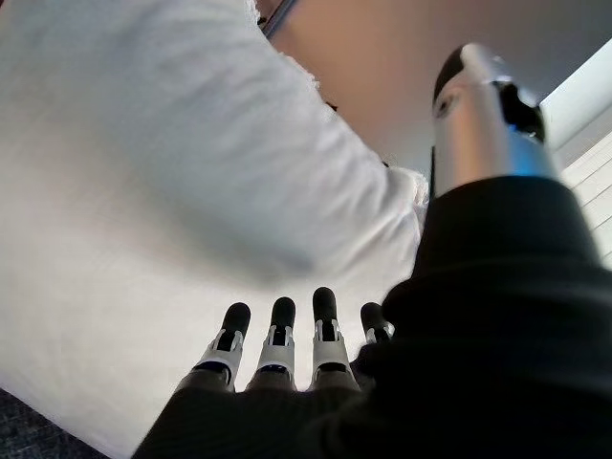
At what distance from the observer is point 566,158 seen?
865mm

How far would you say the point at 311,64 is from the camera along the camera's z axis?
0.790m

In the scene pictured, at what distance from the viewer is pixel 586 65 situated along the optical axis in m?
0.494

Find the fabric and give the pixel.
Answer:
(142, 192)

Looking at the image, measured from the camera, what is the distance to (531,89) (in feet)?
1.768
